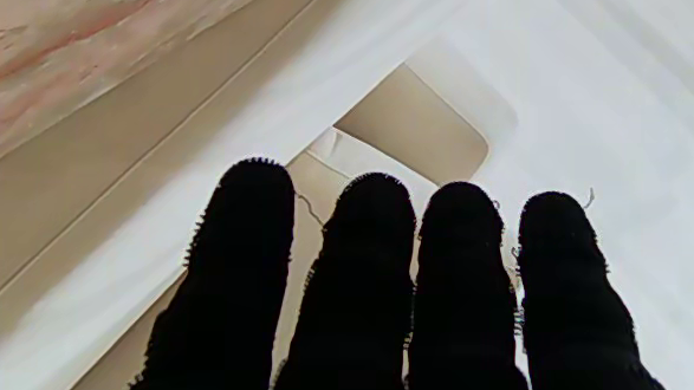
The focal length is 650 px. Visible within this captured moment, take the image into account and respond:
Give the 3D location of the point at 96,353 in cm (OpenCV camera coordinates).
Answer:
(-15.9, 10.1, 47.7)

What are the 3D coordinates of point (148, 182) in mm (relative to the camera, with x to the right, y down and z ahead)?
(-138, -12, 502)

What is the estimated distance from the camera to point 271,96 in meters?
0.538

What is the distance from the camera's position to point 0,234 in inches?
18.85

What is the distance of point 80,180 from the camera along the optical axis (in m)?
0.493

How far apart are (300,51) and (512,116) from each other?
0.215 m

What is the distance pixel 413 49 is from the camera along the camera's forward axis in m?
0.594

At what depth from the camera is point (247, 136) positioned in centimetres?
52.7

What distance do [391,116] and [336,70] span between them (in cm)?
6.6

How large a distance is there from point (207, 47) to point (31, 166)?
0.146 metres

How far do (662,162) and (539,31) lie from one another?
0.200 meters

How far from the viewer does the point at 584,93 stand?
647 mm

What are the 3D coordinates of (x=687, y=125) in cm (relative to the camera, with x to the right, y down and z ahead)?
(38.9, -7.6, 68.3)

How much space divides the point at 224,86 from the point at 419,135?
0.175 metres

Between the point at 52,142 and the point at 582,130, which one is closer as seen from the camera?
the point at 52,142

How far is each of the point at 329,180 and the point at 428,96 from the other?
0.408ft

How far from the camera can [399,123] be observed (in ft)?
1.923

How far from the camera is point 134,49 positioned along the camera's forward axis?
46.1 centimetres

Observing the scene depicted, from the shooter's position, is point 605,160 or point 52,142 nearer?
point 52,142

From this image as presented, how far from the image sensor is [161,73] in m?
0.518
